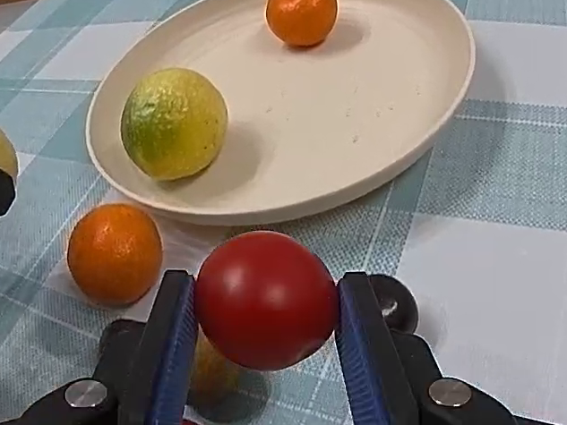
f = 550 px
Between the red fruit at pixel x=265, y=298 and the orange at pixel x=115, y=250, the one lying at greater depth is the orange.
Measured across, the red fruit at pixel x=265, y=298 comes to 1.1 in.
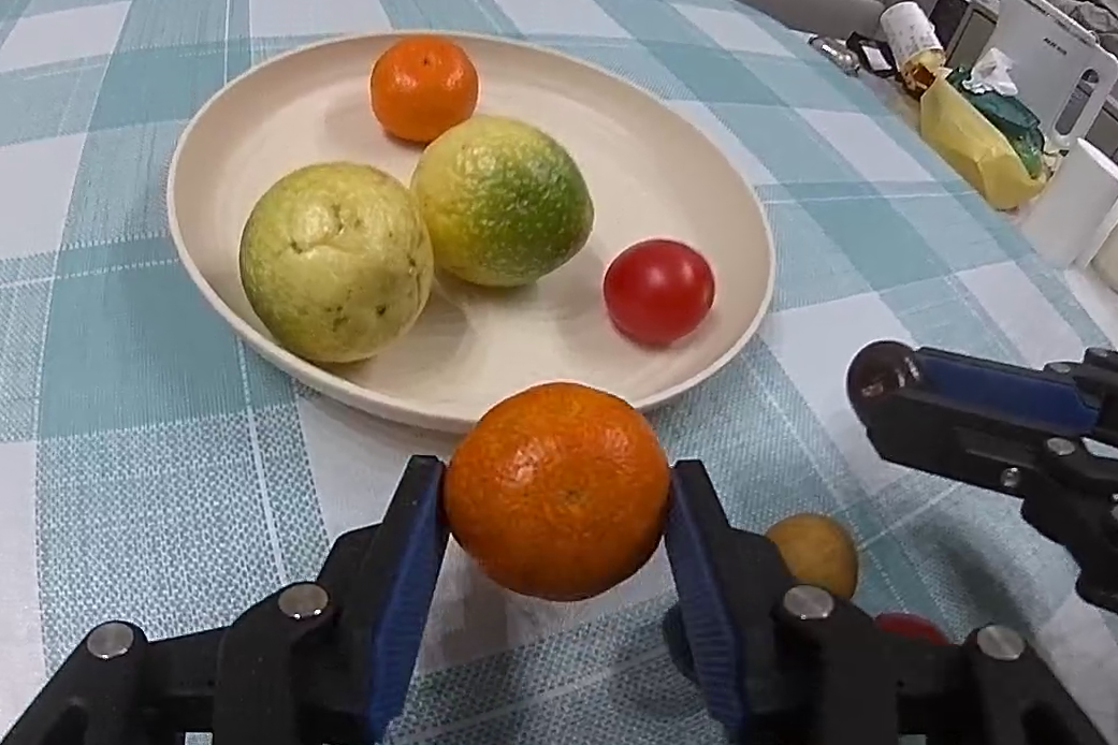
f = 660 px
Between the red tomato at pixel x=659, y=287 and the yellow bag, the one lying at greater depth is the yellow bag.
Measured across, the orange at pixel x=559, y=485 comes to 1.5 in.
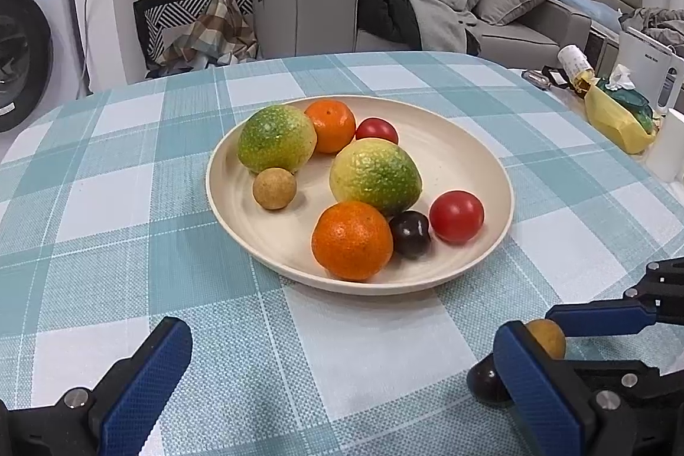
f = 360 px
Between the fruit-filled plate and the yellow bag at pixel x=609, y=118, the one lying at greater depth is the yellow bag.
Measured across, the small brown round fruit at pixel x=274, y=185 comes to 1.0 in.
